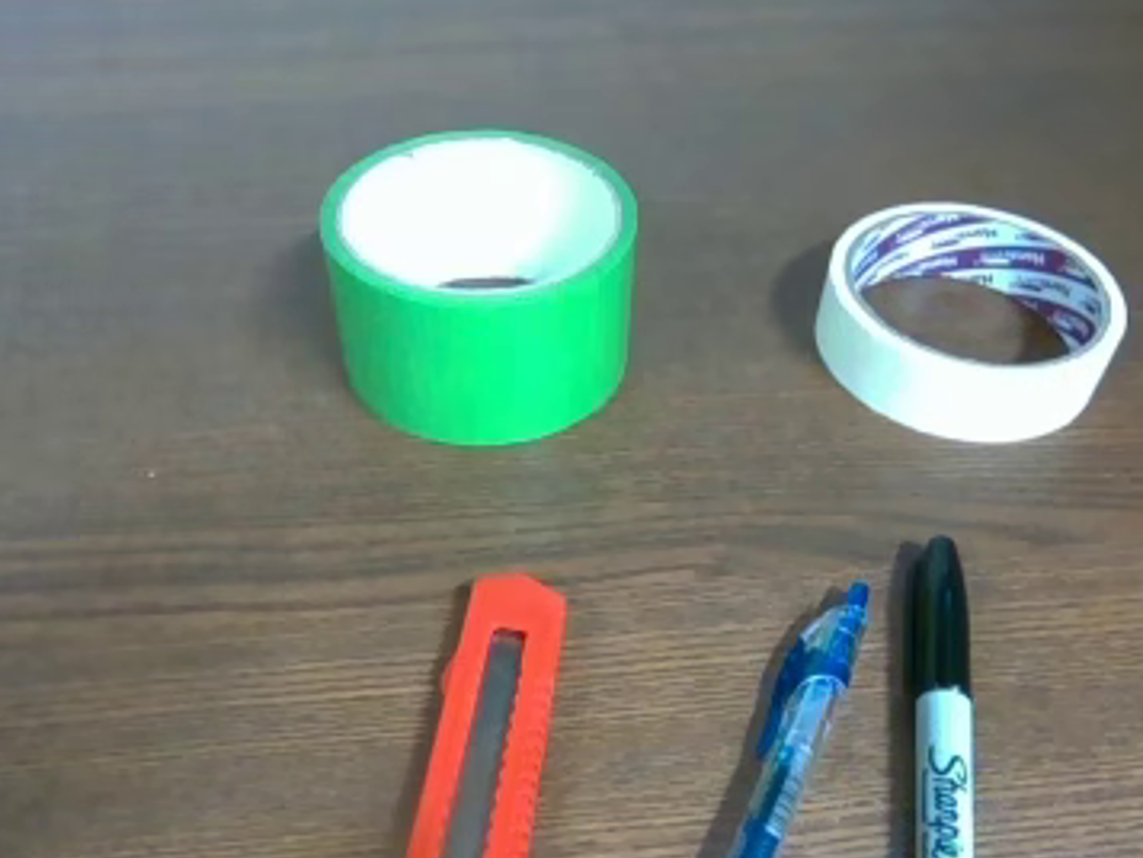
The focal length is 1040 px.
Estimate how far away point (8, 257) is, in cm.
35.8
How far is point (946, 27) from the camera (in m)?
0.50
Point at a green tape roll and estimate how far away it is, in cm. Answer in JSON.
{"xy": [481, 216], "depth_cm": 33.6}
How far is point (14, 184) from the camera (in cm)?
38.8
